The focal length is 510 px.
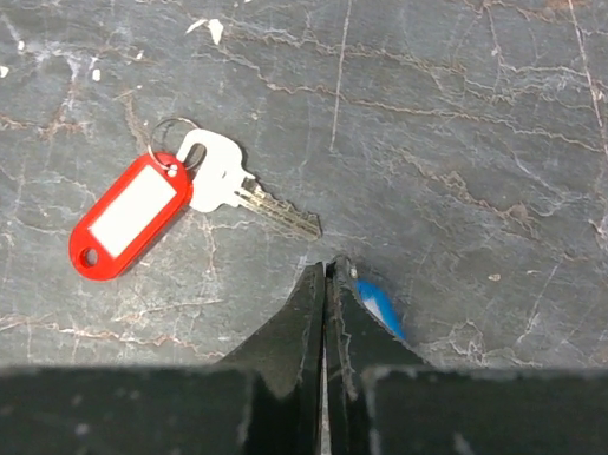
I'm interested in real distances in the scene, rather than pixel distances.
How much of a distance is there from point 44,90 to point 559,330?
18.7cm

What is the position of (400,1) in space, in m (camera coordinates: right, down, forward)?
(0.032, -0.074, 0.164)

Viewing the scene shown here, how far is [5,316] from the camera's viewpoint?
174 mm

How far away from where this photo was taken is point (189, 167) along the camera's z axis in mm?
168

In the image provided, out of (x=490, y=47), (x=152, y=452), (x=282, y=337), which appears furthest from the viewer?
(x=490, y=47)

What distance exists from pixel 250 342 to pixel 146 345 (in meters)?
0.09

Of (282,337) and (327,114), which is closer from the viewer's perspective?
(282,337)

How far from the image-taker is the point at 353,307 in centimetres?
10.8

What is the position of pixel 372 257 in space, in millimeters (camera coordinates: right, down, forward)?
(23, 10, 166)

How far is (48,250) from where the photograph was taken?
173mm

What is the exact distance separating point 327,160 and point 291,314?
7.4cm

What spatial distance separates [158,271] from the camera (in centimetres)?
17.1

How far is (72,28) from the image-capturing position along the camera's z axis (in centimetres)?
17.1

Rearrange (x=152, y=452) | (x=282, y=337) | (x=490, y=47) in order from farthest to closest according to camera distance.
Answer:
1. (x=490, y=47)
2. (x=282, y=337)
3. (x=152, y=452)

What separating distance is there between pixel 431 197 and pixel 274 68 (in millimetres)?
66

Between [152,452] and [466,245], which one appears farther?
[466,245]

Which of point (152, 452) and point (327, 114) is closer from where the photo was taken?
point (152, 452)

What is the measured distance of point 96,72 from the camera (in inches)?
6.73

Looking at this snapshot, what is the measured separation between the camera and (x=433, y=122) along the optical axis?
6.46 inches

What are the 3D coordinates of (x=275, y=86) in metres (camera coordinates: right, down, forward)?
(-0.009, -0.046, 0.167)

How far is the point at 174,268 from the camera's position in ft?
0.56

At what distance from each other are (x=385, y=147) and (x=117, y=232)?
9.1 cm
